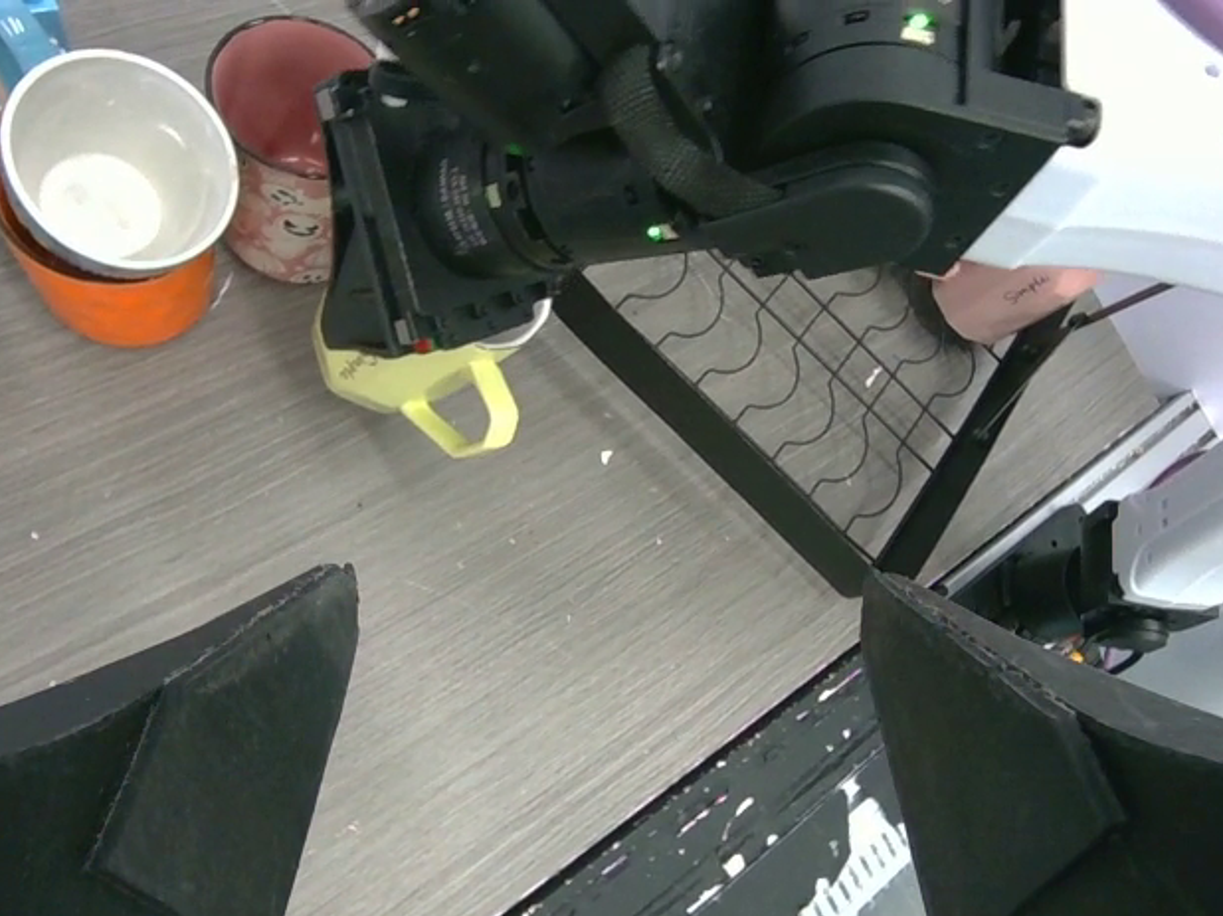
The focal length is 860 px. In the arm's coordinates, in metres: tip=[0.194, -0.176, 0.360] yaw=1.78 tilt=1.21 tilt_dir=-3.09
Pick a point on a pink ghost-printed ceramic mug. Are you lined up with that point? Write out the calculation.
Pink ghost-printed ceramic mug: at (280, 54)
Where the gripper would land if lowered straight down: (368, 697)
Offset right in the image: about -0.081 m
Offset up in the image: about 0.284 m
Image right, in the arm's axes = (cos(yaw), sin(yaw)) = (cos(1.78), sin(1.78)) = (-0.208, 0.978)
Image up, in the arm's axes = (-sin(yaw), cos(yaw)) = (-0.978, -0.208)
Move = offset right * image right + offset up * image up = -0.081 * (-0.208, 0.978) + 0.284 * (-0.978, -0.208) = (-0.261, -0.138) m
Goal = tip + move = (0.194, -0.176) + (-0.261, -0.138) = (-0.067, -0.314) m
Distance to move = sqrt((-0.261)^2 + (-0.138)^2) = 0.295 m
Lined up (within 0.02 m)? 0.295 >= 0.02, so no
